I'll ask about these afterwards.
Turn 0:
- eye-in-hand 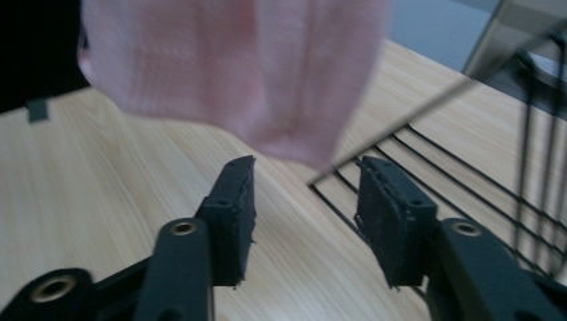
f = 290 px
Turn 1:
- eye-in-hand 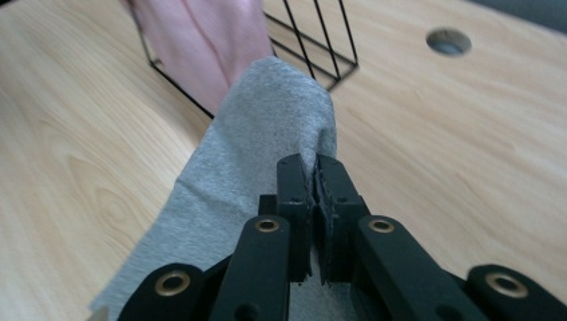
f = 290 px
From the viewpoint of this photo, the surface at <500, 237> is 0.222 m away.
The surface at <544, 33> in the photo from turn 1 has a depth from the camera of 0.331 m.
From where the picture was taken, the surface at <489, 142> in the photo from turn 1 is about 0.265 m away.
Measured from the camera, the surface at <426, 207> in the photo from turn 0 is 0.070 m away.
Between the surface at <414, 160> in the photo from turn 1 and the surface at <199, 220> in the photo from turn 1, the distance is 0.192 m.
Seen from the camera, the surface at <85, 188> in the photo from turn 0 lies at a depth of 0.281 m.
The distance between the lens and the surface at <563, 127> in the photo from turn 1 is 0.268 m.
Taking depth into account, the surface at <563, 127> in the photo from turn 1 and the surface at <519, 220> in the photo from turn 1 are 0.113 m apart.
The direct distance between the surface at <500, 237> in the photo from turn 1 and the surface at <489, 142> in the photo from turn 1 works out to 0.090 m.
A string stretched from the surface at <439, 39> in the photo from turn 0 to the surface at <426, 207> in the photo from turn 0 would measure 1.516 m.
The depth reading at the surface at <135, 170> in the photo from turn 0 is 0.297 m.
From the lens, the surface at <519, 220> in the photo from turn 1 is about 0.228 m away.
